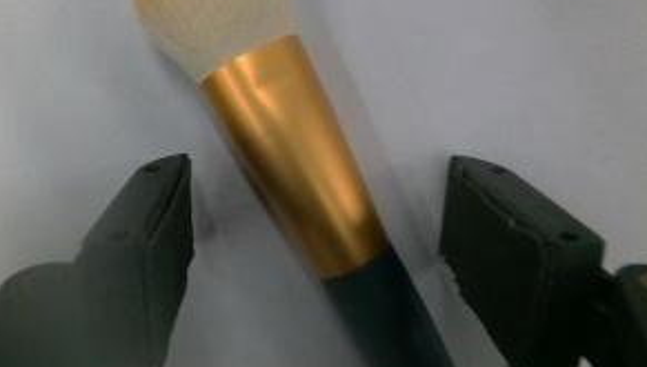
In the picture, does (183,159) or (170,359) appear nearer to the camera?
(183,159)

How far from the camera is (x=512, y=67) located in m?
0.11

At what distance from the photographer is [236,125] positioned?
0.313 feet

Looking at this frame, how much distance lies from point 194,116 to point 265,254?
36 mm

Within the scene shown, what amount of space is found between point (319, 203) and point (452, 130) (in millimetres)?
36

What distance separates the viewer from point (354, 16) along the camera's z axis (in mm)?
106

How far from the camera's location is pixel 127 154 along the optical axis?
10.8 centimetres

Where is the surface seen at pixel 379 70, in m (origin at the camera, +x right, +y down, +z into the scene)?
(0.012, -0.025, 0.107)

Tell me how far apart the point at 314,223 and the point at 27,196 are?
0.228ft

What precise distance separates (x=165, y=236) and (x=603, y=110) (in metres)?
0.10

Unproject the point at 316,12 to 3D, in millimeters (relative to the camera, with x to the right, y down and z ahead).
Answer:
(-2, -38, 105)

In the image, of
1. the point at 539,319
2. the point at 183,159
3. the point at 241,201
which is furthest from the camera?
the point at 241,201

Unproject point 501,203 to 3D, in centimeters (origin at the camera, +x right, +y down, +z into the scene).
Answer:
(2.7, 0.3, 7.7)

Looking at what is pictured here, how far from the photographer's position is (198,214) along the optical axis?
110 mm

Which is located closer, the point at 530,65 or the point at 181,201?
the point at 181,201

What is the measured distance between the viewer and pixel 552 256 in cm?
6.7

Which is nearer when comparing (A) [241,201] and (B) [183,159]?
(B) [183,159]

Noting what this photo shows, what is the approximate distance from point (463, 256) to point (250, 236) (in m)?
0.05

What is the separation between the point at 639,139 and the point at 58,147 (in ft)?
0.43

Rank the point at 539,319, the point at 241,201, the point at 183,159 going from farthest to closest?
1. the point at 241,201
2. the point at 183,159
3. the point at 539,319

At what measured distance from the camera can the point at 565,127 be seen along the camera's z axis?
0.11m

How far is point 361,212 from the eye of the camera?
97 mm

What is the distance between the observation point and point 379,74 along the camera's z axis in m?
0.11
